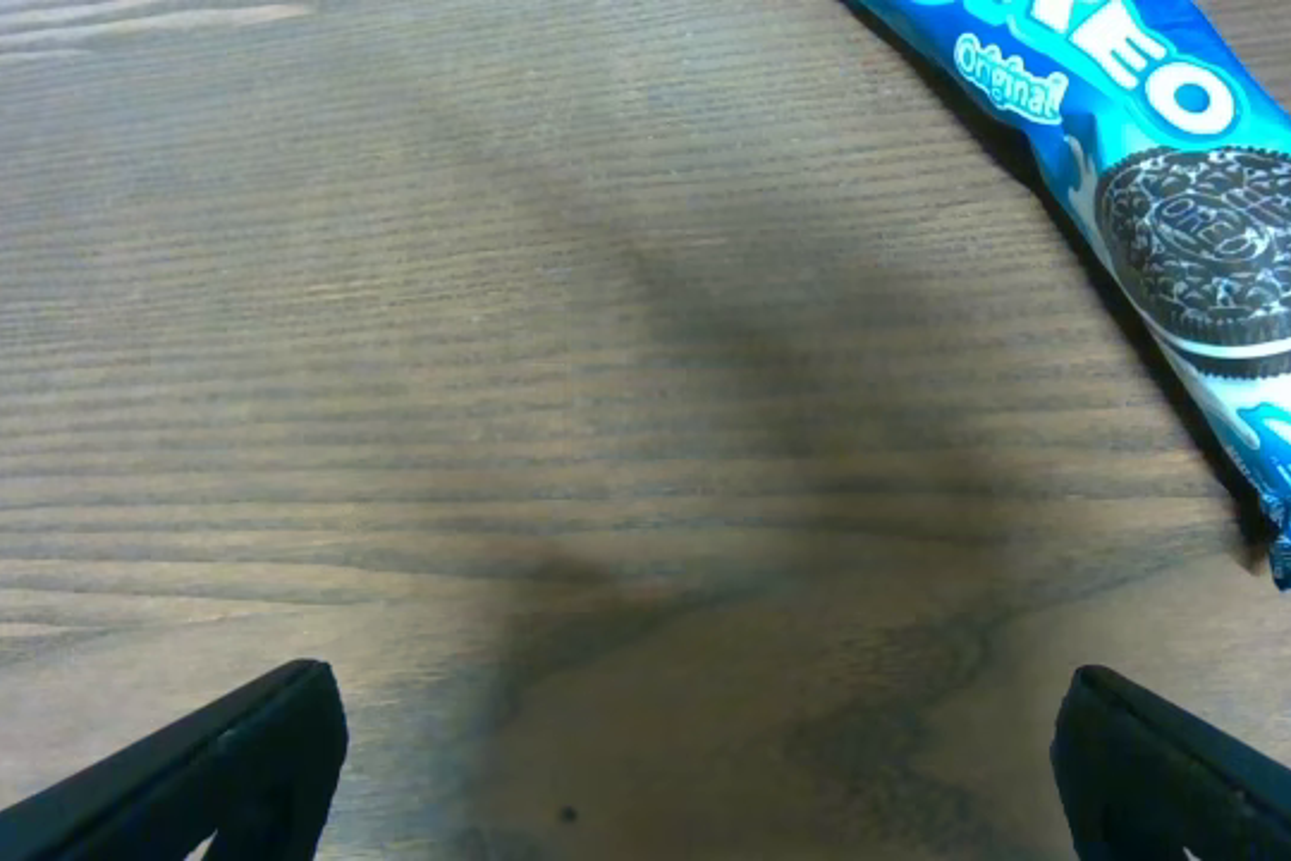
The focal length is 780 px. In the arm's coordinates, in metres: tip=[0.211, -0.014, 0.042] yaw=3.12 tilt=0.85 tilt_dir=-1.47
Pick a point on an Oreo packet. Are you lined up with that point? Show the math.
Oreo packet: pixel (1285, 276)
Where the gripper would land if lowered vertically: (726, 720)
Gap right in the image ≈ 0.092 m
Gap up in the image ≈ 0.064 m
Image right, in the arm's axes = (cos(yaw), sin(yaw)) = (cos(3.12), sin(3.12)) = (-1.000, 0.022)
Image up, in the arm's axes = (-sin(yaw), cos(yaw)) = (-0.022, -1.000)
Move = gap right * image right + gap up * image up = 0.092 * (-1.000, 0.022) + 0.064 * (-0.022, -1.000) = (-0.093, -0.062) m
Goal = tip + move = (0.211, -0.014) + (-0.093, -0.062) = (0.118, -0.076) m
Distance to move = sqrt((-0.093)^2 + (-0.062)^2) = 0.112 m
Lined up (within 0.02 m)? 0.112 >= 0.02, so no
